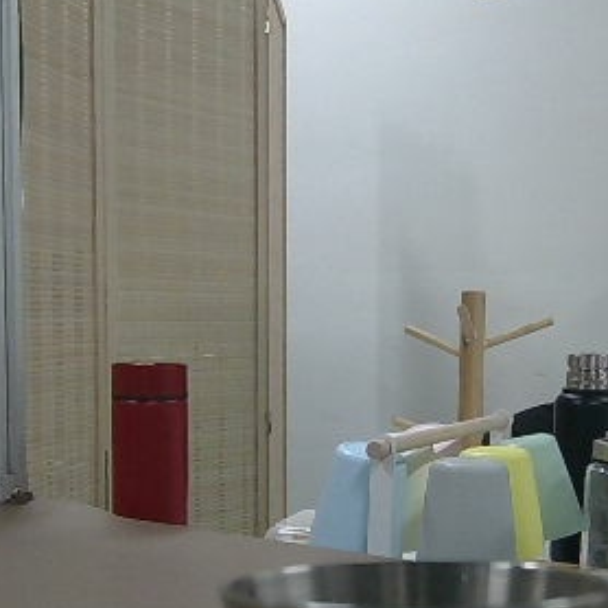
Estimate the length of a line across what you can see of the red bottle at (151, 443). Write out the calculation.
Actual size ≈ 6.0 cm
Opposite edges: (112, 443), (186, 443)
Apparent size = 186 - 112 = 74 px
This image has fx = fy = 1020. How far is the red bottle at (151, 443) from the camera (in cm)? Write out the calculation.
Distance from the camera = focal length · actual size / apparent size = 1020 · 6.0 / 74 = 82.7 cm
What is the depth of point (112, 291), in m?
1.693
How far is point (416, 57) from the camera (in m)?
2.683
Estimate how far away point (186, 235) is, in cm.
184.0
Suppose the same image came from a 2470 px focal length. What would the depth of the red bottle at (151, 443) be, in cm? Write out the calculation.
Distance from the camera = focal length · actual size / apparent size = 2470 · 6.0 / 74 = 200.3 cm
